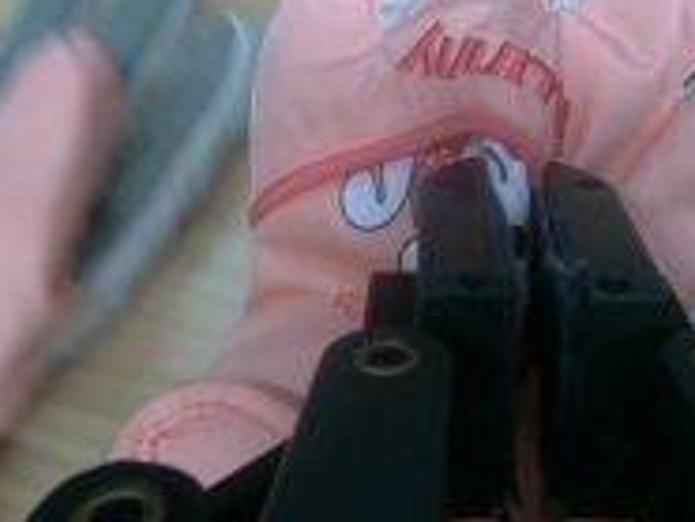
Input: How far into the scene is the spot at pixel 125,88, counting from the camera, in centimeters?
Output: Around 24.1 centimeters.
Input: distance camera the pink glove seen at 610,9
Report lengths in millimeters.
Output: Around 128 millimeters.
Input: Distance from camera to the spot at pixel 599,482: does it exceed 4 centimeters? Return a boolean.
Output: True
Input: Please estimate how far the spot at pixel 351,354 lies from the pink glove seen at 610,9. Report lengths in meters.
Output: Around 0.085 meters.
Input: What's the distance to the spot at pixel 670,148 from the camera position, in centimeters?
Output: Around 11.4 centimeters.
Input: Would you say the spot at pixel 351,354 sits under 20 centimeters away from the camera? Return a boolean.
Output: True
